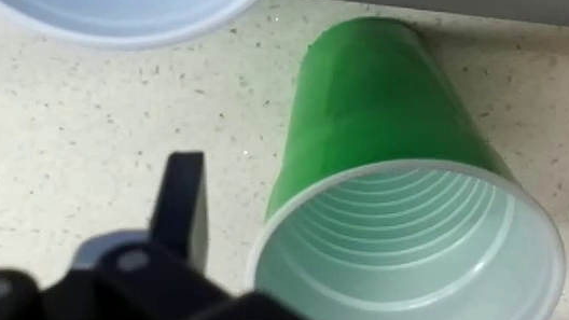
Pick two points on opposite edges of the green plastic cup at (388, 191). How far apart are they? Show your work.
True size ~ 8.1 cm
Endpoints: (282, 163), (558, 236)
Size in the image = sqrt((558 - 282)**2 + (236 - 163)**2) = 285 px
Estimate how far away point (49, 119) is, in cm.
34.3
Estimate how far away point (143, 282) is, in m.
0.105
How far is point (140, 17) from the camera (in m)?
0.188
